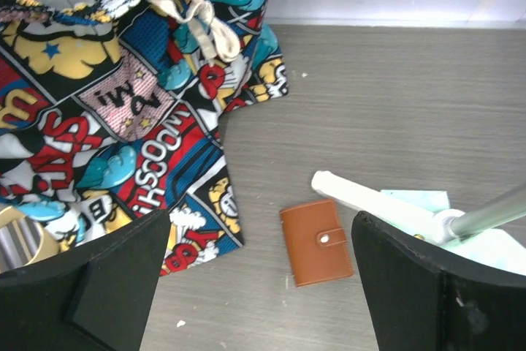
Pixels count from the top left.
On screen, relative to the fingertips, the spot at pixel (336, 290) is lower.
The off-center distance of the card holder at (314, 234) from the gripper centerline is 6.9 cm right.
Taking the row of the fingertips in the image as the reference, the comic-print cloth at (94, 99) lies above it.
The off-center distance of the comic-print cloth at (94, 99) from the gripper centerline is 17.7 cm left.
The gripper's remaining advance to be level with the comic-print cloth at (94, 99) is 19.8 cm.
